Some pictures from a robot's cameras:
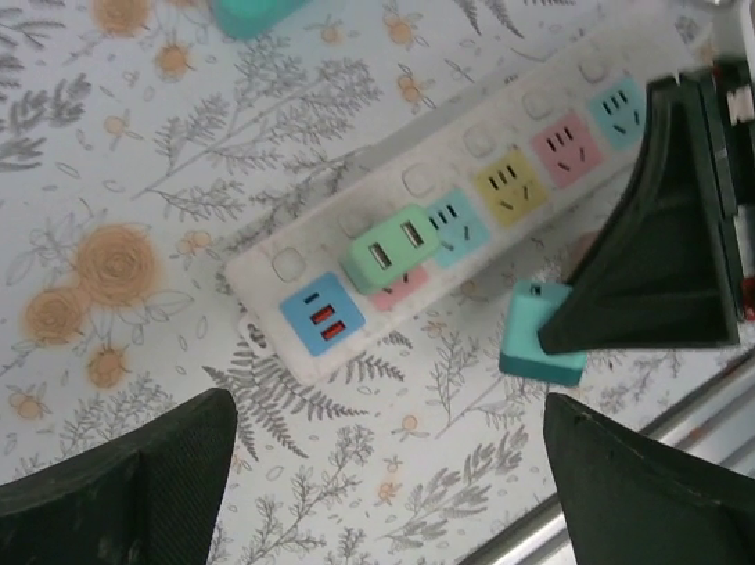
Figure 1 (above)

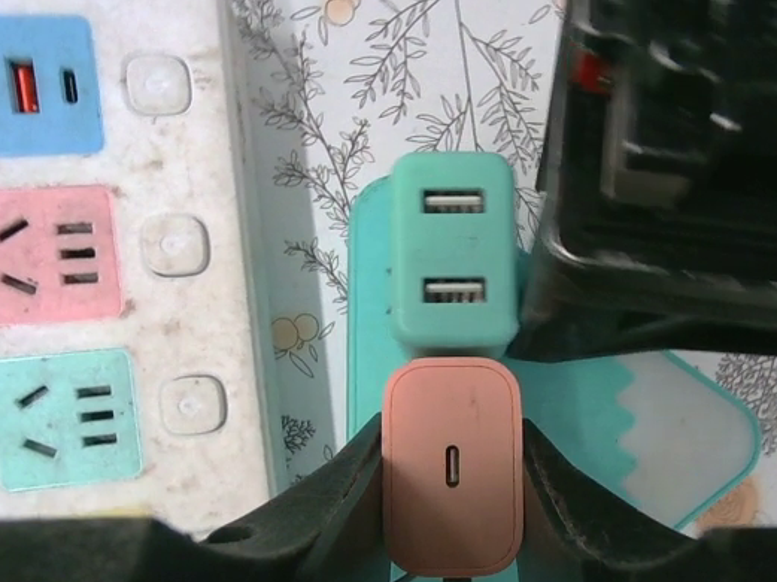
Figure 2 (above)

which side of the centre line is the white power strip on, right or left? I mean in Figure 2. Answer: left
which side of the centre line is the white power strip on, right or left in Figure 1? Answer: right
